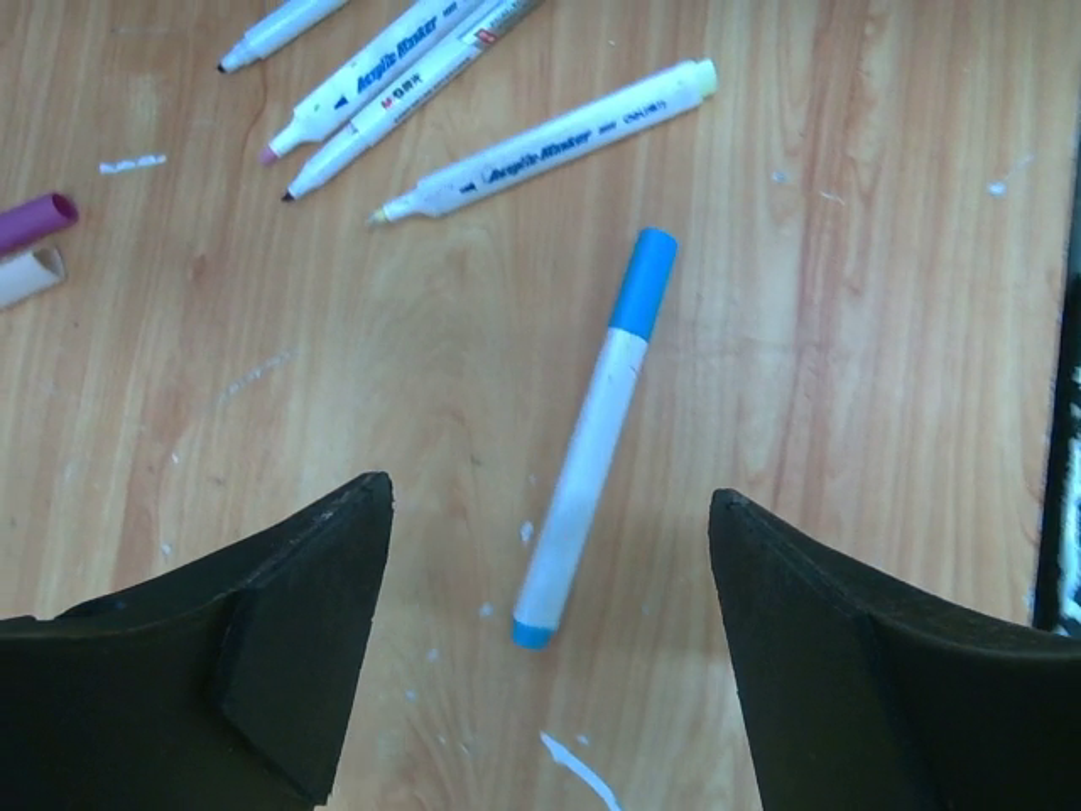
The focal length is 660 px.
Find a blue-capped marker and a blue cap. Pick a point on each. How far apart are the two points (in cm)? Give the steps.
Blue-capped marker: at (546, 590), depth ~ 18.6 cm
Blue cap: at (639, 299), depth ~ 18.7 cm
Offset in the image plane ~ 8.6 cm
Depth offset = 18.7 - 18.6 = 0.1 cm
Straight-line distance = sqrt(offset in the image plane**2 + depth offset**2) = sqrt(8.6**2 + 0.1**2) = 8.6 cm
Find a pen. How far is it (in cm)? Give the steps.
Location: (673, 92)
Edges: (375, 222), (717, 72)
Size in the image = sqrt((717 - 375)**2 + (222 - 72)**2) = 373 px
True size ~ 11.3 cm
Distance from the camera = focal length * true size / size in the image = 660 * 11.3 / 373 = 20.0 cm
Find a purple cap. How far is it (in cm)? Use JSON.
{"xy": [43, 215], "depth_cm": 22.0}
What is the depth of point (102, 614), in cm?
6.8
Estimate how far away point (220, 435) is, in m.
0.213
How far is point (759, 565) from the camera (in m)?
0.110
